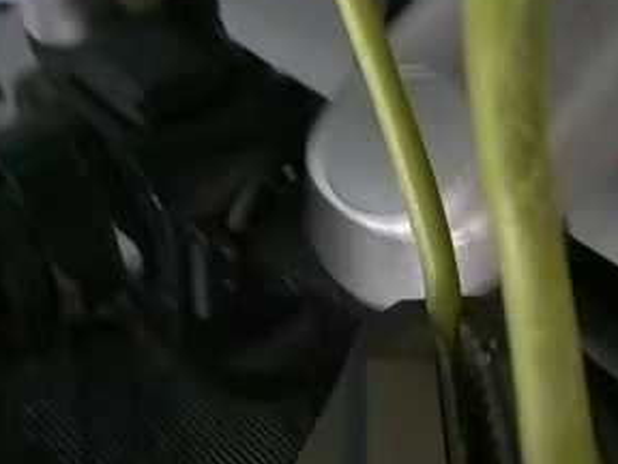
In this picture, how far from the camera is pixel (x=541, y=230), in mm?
Depth: 61 millimeters.
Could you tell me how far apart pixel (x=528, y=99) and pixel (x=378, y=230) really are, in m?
Estimated: 0.217 meters.
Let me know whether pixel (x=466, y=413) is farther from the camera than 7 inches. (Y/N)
N
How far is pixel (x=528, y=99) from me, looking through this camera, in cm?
Depth: 6.1 centimeters.
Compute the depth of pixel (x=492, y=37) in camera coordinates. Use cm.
Around 6.1 centimeters.
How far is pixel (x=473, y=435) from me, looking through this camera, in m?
Depth: 0.074 meters.
